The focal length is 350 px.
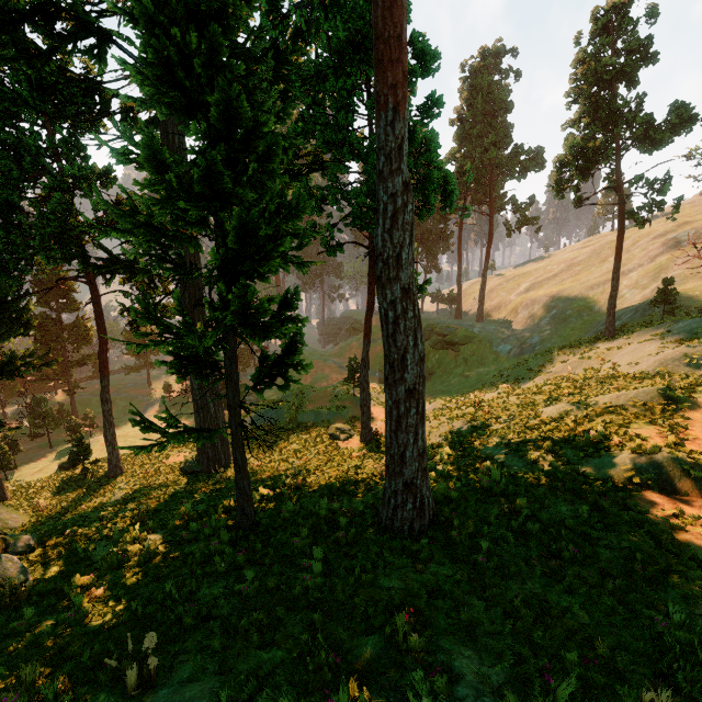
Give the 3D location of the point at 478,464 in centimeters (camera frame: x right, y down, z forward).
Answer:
(422, 375, 1159)

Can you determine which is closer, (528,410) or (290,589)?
(290,589)

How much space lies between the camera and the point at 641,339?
23.3 m

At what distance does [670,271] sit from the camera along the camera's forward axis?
1489 inches

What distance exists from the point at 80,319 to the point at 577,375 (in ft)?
188

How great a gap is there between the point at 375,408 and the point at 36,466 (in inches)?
1291

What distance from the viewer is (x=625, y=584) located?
18.8 ft

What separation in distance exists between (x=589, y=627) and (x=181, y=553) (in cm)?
882

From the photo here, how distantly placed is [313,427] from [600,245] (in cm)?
5763

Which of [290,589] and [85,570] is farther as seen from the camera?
[85,570]

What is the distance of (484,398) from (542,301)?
34623 mm

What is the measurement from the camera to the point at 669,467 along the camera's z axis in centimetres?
822

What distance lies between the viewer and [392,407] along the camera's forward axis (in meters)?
7.70

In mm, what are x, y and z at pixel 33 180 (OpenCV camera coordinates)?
(-19832, -10653, 21922)

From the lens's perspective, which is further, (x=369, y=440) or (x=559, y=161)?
(x=559, y=161)

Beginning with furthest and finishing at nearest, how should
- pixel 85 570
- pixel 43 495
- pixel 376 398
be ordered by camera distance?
pixel 376 398
pixel 43 495
pixel 85 570

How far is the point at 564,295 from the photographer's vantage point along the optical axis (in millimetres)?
46281

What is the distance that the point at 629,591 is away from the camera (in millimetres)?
5648

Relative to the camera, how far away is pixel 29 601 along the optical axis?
7844mm

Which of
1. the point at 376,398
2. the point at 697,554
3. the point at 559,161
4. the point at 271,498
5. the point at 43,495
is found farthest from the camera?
the point at 376,398

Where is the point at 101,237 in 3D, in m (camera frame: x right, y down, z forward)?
(-5.02, -2.28, 7.06)

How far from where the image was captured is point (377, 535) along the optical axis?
319 inches

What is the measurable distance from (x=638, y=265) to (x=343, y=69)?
4465 centimetres
